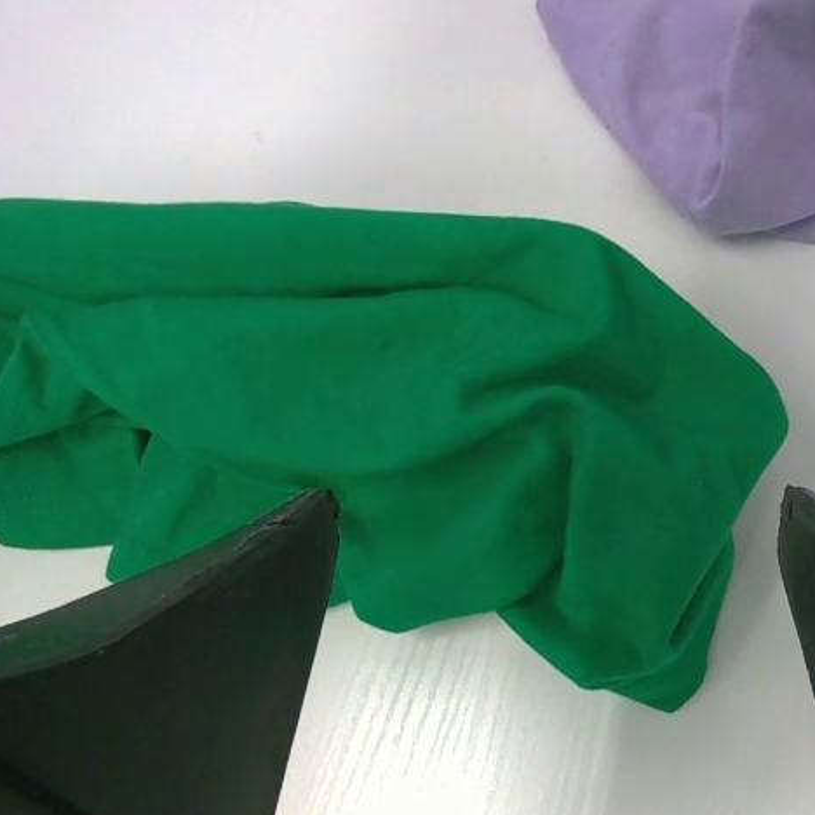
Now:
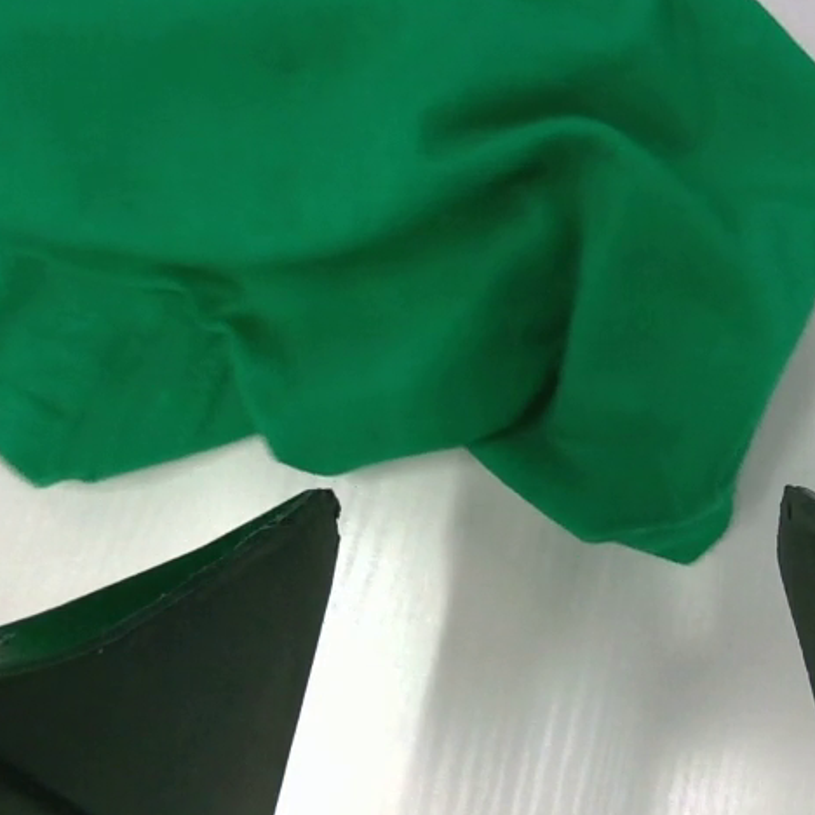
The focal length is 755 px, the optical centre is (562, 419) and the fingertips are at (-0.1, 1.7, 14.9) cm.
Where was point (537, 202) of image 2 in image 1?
[539, 437]
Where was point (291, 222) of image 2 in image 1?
[377, 447]
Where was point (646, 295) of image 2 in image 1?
[612, 502]
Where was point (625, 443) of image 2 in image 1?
[606, 612]
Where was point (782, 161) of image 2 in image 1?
[712, 406]
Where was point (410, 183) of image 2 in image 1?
[453, 425]
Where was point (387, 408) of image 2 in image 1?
[440, 580]
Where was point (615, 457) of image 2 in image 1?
[600, 622]
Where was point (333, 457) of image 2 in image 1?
[400, 617]
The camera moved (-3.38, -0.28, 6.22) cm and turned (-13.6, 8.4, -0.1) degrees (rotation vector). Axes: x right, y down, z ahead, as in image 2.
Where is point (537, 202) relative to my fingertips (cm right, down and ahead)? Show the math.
In image 1: (539, 437)
Lens distortion: small
Without the rotation = (539, 437) rotated by (13.6, -8.4, 0.1) degrees = (425, 254)
Disparity in x = 425 − 537 = -112 px
Pixels from centre = 425 − 562 = -137 px
Depth = (focal length × move right − pixels from centre × move ahead) ÷ disparity = (755 × (-3.38) − (-137) × 6.22) ÷ (-112) = (-2551.9 − (-852.14)) ÷ (-112) = -1699.76 ÷ (-112) = 15.2 cm
Right of the camera = (x − centre x) × depth ÷ focal length = (537 − 562) × 15.2 ÷ 755 = -0.5 cm
Down from the camera = (y − centre y) × depth ÷ focal length = (202 − 419) × 15.2 ÷ 755 = -4.4 cm
Offset = (right, down, depth) − fingertips = (-0.5, -4.4, 15.2) − (-0.1, 1.7, 14.9) = (-0.4, -6.1, 0.3) cm
Between the fingers? no
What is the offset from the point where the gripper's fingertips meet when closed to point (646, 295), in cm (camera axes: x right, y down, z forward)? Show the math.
In image 1: (612, 502)
Lens distortion: small
Without the rotation = (612, 502) rotated by (13.6, -8.4, 0.1) degrees = (501, 322)
Disparity in x = 501 − 646 = -145 px
Pixels from centre = 501 − 562 = -61 px
Depth = (focal length × move right − pixels from centre × move ahead) ÷ disparity = (755 × (-3.38) − (-61) × 6.22) ÷ (-145) = (-2551.9 − (-379.42)) ÷ (-145) = -2172.48 ÷ (-145) = 15.0 cm
Right of the camera = (x − centre x) × depth ÷ focal length = (646 − 562) × 15.0 ÷ 755 = 1.7 cm
Down from the camera = (y − centre y) × depth ÷ focal length = (295 − 419) × 15.0 ÷ 755 = -2.5 cm
Offset = (right, down, depth) − fingertips = (1.7, -2.5, 15.0) − (-0.1, 1.7, 14.9) = (1.8, -4.2, 0.1) cm
Between the fingers? no
